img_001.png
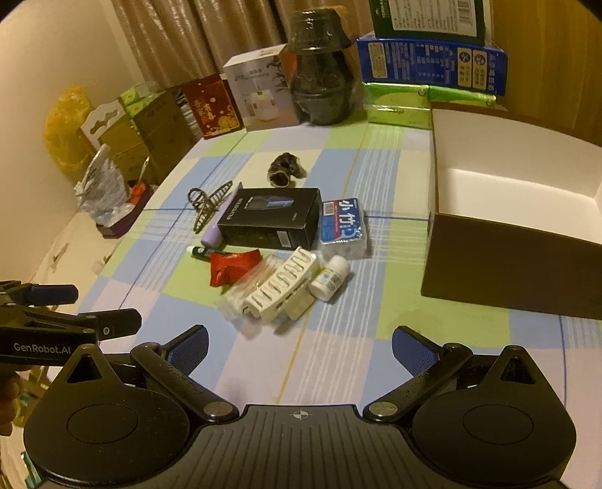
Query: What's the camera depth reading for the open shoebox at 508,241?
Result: approximately 17.6 cm
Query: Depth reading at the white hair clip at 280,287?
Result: approximately 27.5 cm
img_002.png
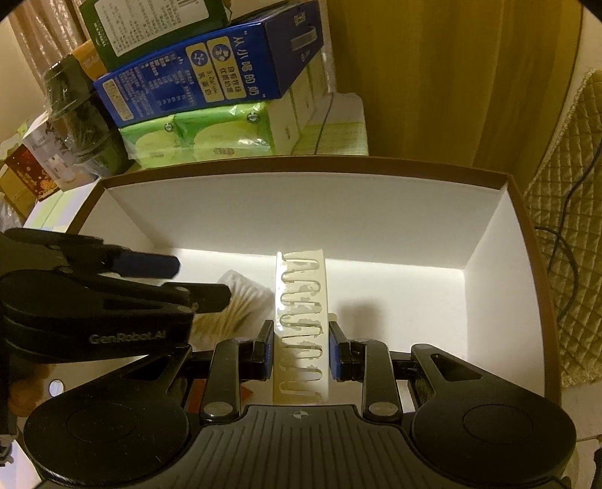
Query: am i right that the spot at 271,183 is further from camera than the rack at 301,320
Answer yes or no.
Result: yes
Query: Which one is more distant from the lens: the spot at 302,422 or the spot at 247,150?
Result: the spot at 247,150
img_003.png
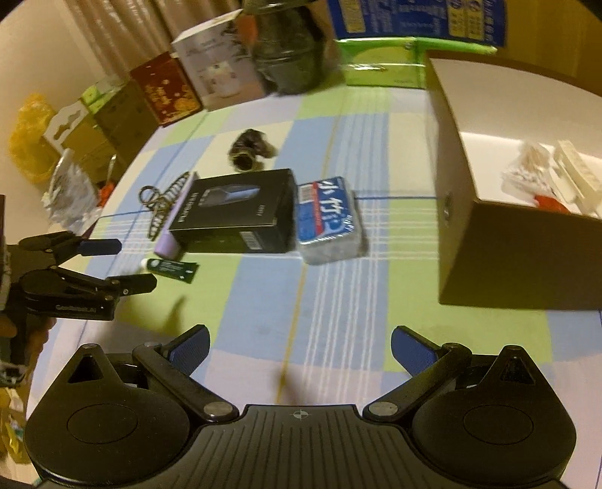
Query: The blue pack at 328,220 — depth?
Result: approximately 24.1 cm
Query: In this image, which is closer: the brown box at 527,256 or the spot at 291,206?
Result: the brown box at 527,256
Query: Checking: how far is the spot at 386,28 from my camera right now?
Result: approximately 30.3 cm
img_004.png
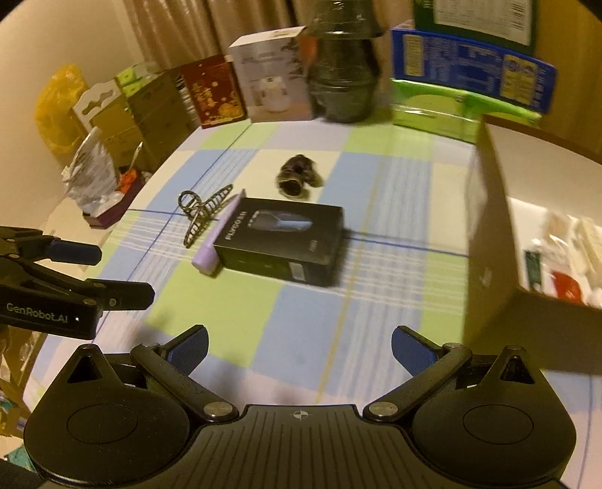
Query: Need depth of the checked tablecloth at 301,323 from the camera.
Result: approximately 26.5 cm
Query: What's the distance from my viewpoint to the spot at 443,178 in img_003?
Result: approximately 19.9 cm
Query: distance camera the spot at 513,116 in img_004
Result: approximately 30.2 cm
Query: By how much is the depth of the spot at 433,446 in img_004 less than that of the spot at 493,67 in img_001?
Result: 26.3 cm
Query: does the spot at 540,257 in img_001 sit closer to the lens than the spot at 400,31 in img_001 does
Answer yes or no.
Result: yes
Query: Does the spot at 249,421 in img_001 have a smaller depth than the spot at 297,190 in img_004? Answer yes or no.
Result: yes
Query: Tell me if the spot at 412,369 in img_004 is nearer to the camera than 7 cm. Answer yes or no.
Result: no
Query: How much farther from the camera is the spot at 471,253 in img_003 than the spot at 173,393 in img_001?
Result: 7.8 cm
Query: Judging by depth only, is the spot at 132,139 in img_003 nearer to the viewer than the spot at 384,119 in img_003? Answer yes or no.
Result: no
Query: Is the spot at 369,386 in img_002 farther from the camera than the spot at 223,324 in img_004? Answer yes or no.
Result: no
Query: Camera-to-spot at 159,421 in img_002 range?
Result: approximately 4.8 cm
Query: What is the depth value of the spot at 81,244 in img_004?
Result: approximately 18.0 cm
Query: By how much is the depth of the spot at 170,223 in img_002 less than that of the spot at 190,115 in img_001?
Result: 109.4 cm
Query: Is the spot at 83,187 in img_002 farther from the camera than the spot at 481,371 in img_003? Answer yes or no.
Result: yes
